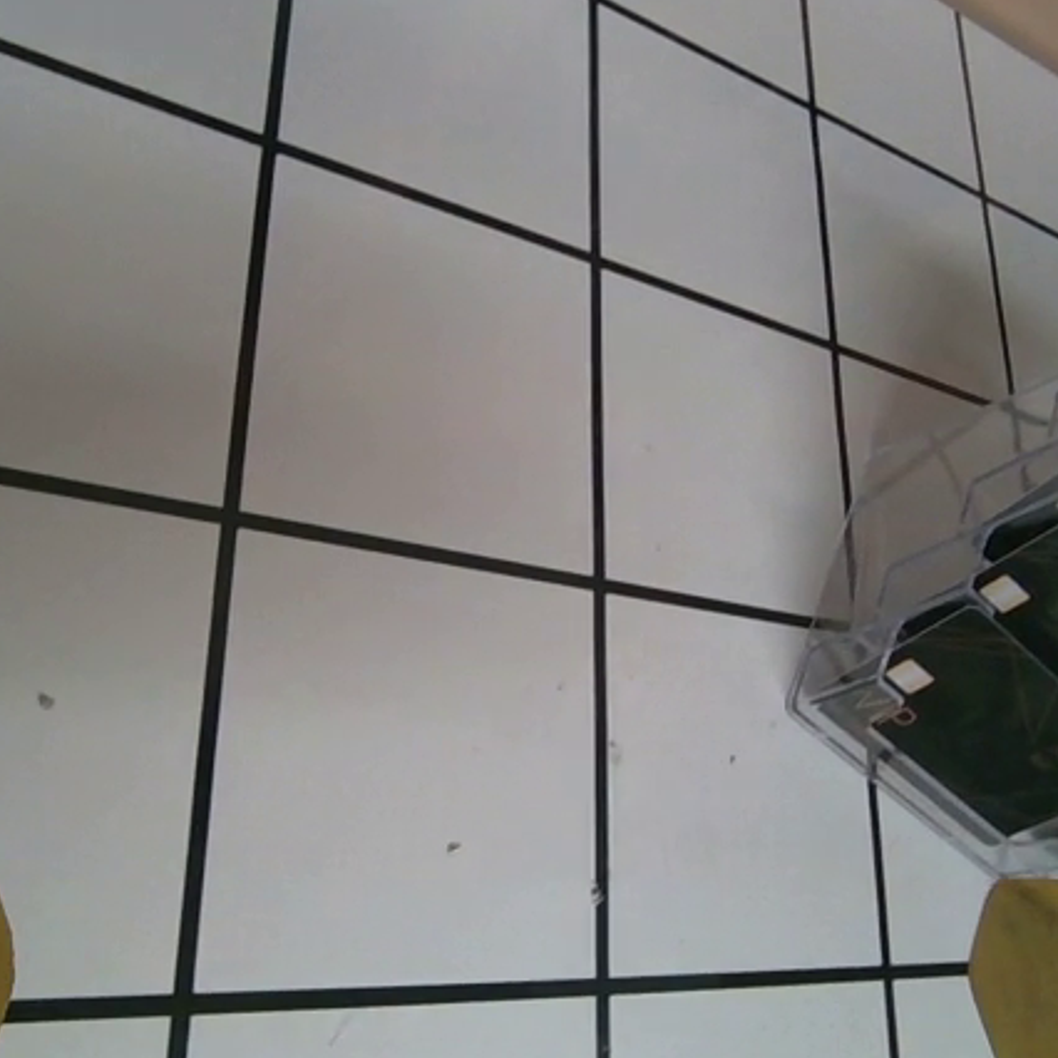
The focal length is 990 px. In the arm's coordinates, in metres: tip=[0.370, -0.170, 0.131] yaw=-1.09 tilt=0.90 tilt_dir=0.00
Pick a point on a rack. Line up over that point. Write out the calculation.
Rack: pixel (1054, 659)
Going straight down, the gripper lands at: (178, 901)
Offset right in the image ≈ 0.222 m
Offset up in the image ≈ 0.063 m
Image right, in the arm's axes = (cos(yaw), sin(yaw)) = (cos(-1.09), sin(-1.09)) = (0.462, -0.887)
Image up, in the arm's axes = (-sin(yaw), cos(yaw)) = (0.887, 0.462)
Move = offset right * image right + offset up * image up = 0.222 * (0.462, -0.887) + 0.063 * (0.887, 0.462) = (0.158, -0.168) m
Target = tip + move = (0.370, -0.170) + (0.158, -0.168) = (0.528, -0.338) m
Length of the move = sqrt(0.158^2 + (-0.168)^2) = 0.231 m
Lined up before moving (within 0.02 m)? 0.231 >= 0.02, so no
